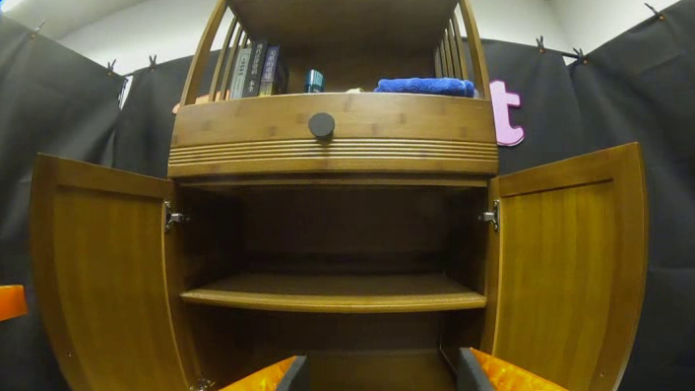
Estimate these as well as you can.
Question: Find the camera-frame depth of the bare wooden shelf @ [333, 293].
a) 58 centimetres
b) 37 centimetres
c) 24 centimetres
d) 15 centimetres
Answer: a) 58 centimetres

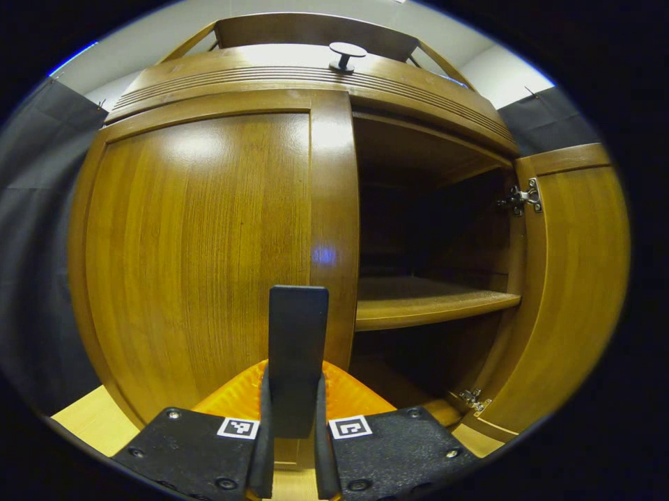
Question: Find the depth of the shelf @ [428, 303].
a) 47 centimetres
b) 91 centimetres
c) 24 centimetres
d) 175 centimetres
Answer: c) 24 centimetres

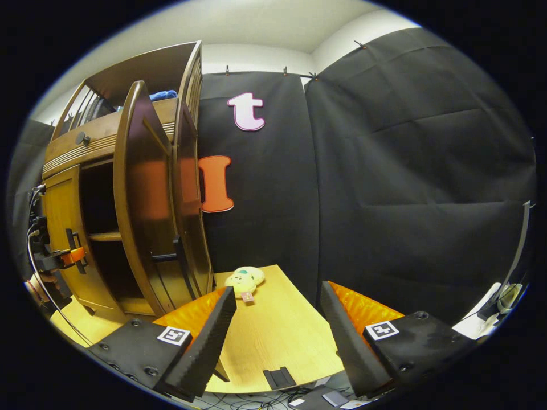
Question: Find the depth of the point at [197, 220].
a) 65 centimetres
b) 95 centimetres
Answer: a) 65 centimetres

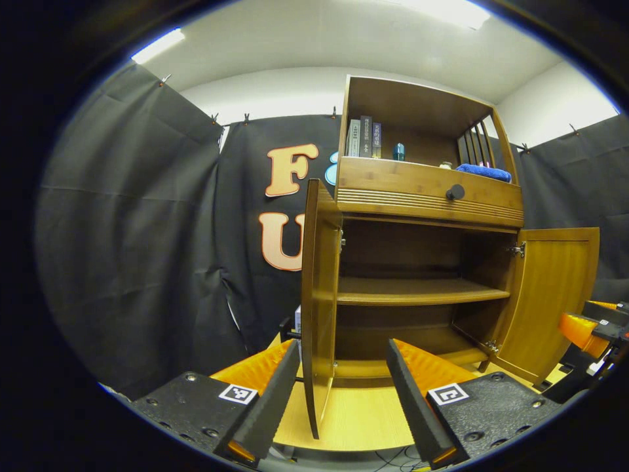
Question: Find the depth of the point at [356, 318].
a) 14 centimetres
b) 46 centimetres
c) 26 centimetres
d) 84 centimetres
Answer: d) 84 centimetres

